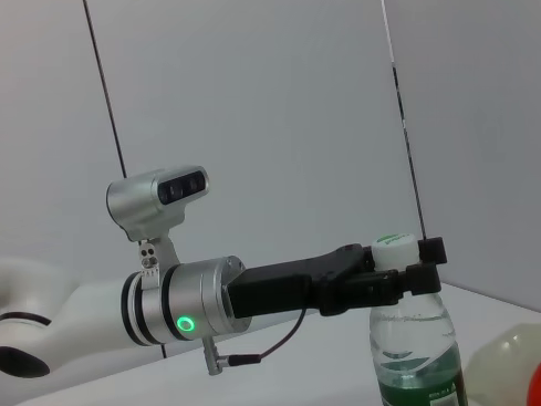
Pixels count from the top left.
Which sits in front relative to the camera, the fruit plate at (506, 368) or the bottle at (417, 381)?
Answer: The closer one is the bottle.
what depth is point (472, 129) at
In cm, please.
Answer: Depth: 81.0 cm.
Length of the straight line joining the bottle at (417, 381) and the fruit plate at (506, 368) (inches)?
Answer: Just about 5.0 in.
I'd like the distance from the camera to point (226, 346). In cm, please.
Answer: About 86.8 cm from the camera.
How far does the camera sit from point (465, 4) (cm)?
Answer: It's roughly 76.9 cm from the lens.
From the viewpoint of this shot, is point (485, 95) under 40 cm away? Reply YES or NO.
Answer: NO
